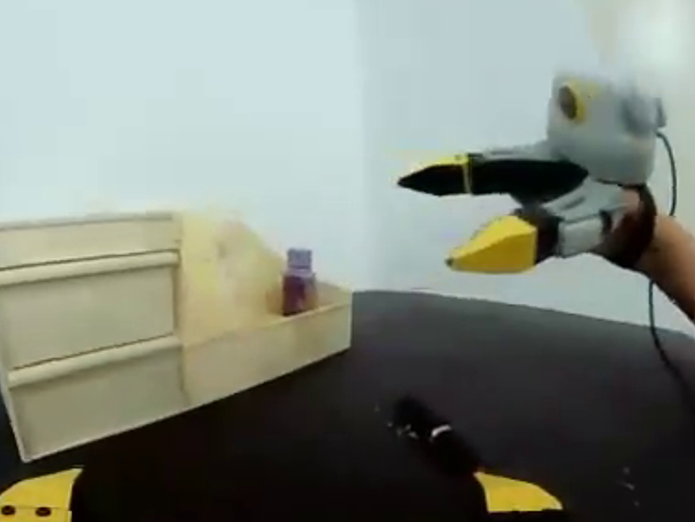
Input: Depth estimate for the point at (118, 176), please.
Options: 393 mm | 649 mm
Output: 393 mm
Input: Range to the point at (563, 439)?
Options: 64 mm | 34 mm | 224 mm | 120 mm
Output: 224 mm
Input: How far back from the lens is the point at (570, 364)?
Options: 54 mm | 103 mm | 375 mm | 197 mm
Output: 375 mm
Input: Would you say the point at (338, 480) or the point at (430, 124) is farther from the camera?
Options: the point at (338, 480) | the point at (430, 124)
Output: the point at (430, 124)
Input: Depth of the point at (439, 43) from the viewer?
Options: 1126 mm | 724 mm
Output: 724 mm
